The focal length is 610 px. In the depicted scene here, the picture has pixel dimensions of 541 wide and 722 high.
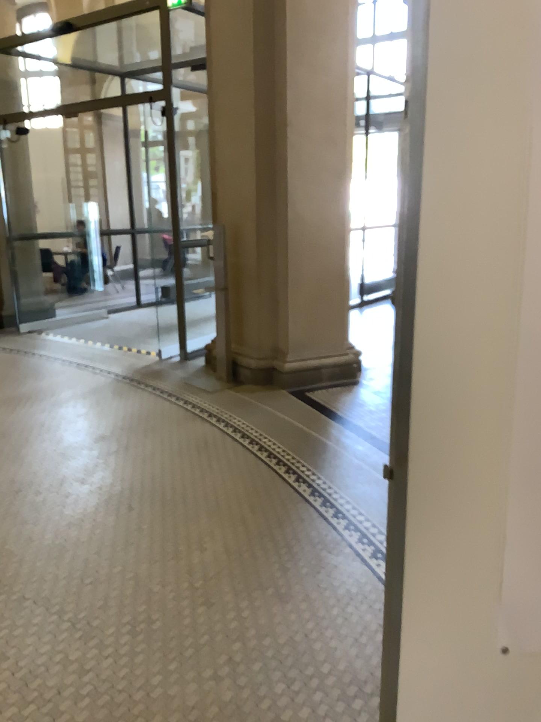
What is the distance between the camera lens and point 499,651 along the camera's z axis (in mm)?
1207

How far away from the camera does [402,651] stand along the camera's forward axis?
1159 mm

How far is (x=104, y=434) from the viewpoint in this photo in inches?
161

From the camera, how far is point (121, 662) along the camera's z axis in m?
2.06

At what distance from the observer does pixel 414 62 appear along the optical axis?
0.90 m

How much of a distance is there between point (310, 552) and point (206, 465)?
1112 millimetres

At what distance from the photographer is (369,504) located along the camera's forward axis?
123 inches

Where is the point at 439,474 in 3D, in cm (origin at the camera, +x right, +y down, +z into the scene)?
(30, 21, 109)

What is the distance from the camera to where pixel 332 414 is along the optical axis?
14.6 ft

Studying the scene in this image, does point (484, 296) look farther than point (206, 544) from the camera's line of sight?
No

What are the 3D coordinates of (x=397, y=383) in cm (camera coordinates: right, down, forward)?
(21, 4, 102)

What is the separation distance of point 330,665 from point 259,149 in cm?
382

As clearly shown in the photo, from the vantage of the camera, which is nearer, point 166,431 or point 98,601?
point 98,601

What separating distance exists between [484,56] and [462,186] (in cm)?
19

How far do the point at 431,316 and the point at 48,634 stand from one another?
1.94 m

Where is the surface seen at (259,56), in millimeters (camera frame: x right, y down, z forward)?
(-94, -2300, 4621)

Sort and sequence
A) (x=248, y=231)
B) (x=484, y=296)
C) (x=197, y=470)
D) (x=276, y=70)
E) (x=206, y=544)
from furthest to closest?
(x=248, y=231), (x=276, y=70), (x=197, y=470), (x=206, y=544), (x=484, y=296)

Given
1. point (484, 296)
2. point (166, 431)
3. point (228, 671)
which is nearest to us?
point (484, 296)

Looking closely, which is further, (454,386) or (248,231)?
(248,231)

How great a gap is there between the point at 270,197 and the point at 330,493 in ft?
8.44

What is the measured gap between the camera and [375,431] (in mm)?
4082

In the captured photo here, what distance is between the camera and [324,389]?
497 centimetres

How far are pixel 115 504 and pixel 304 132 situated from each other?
3279 mm
